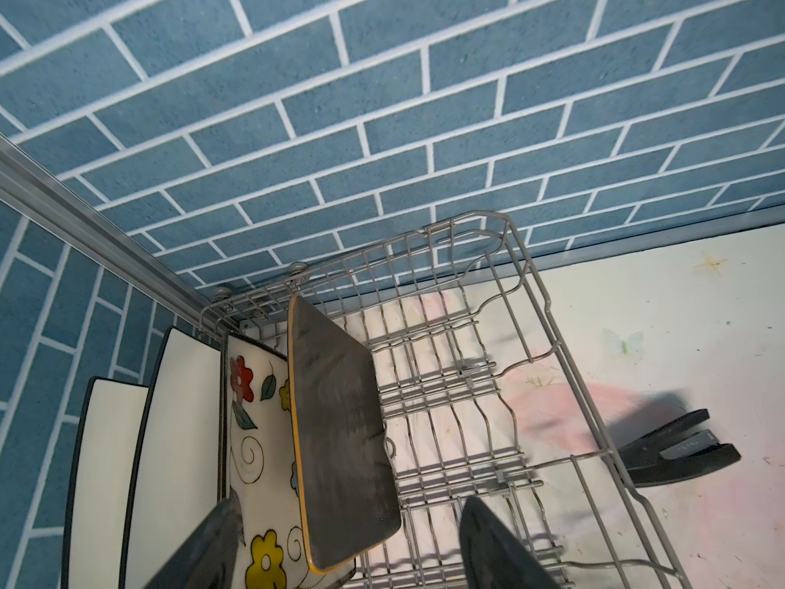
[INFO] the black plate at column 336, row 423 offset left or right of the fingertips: left by 1.1 cm
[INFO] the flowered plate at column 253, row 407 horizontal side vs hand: left
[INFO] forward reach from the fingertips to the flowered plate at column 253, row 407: 17.4 cm
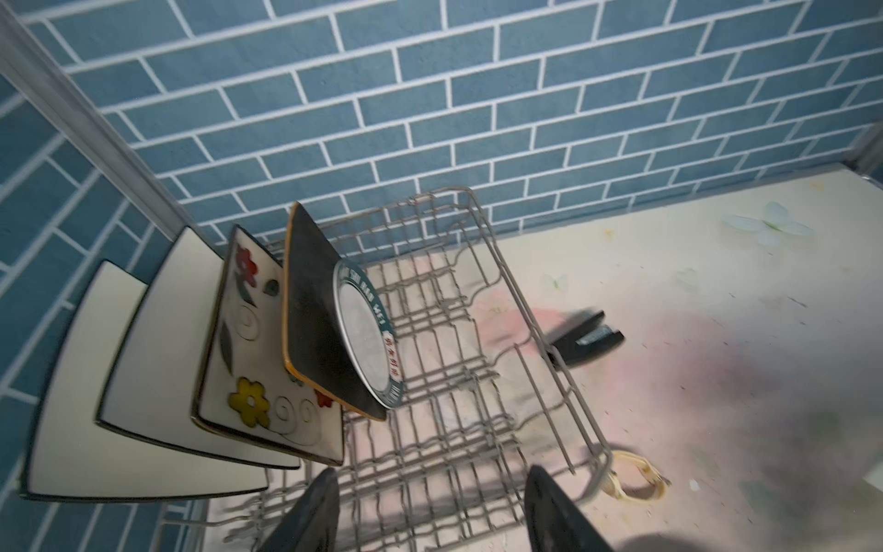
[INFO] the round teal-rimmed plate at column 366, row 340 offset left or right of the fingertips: left by 8.1 cm
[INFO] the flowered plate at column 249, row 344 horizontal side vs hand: left
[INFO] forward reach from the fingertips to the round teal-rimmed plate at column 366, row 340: 25.7 cm
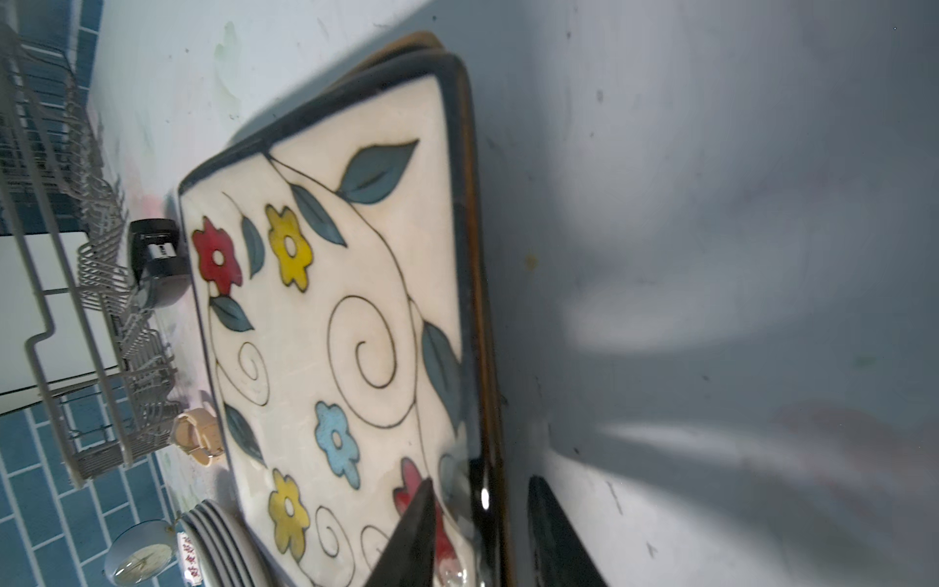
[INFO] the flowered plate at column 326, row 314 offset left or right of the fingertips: left by 5.8 cm
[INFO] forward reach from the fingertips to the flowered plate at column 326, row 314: 4.9 cm
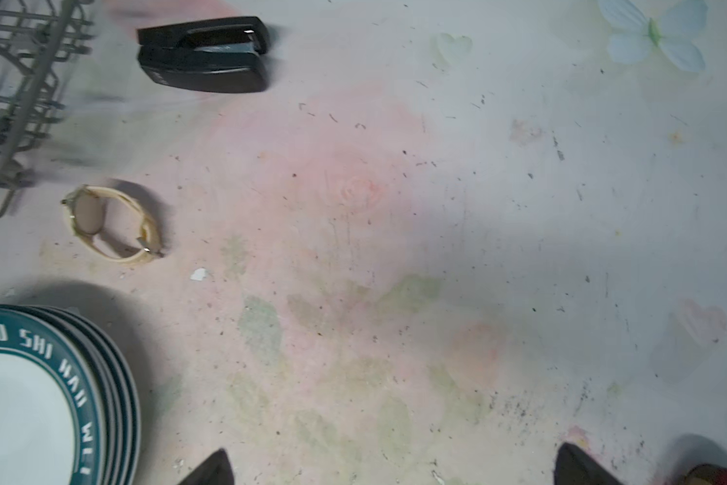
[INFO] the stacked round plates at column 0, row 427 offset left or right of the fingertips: left by 27.0 cm
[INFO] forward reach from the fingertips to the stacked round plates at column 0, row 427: 9.5 cm
